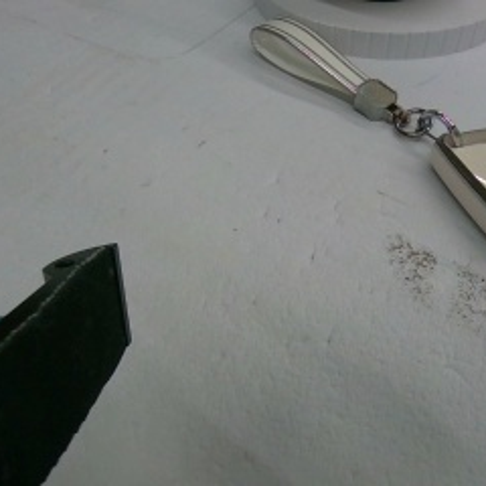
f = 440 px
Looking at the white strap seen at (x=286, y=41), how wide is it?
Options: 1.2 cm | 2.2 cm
2.2 cm

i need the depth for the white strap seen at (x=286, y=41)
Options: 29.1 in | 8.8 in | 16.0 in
8.8 in

